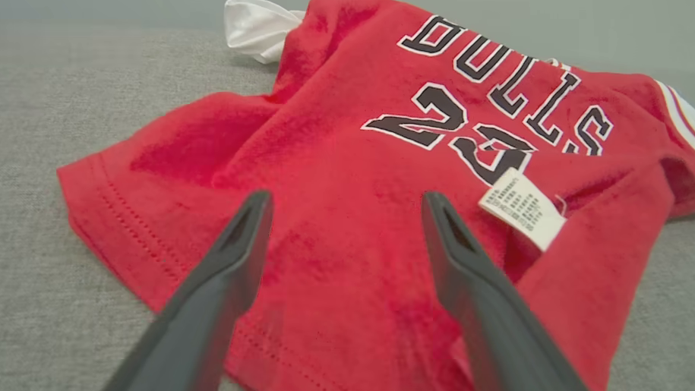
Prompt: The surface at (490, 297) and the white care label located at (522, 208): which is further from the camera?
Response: The white care label located at (522, 208).

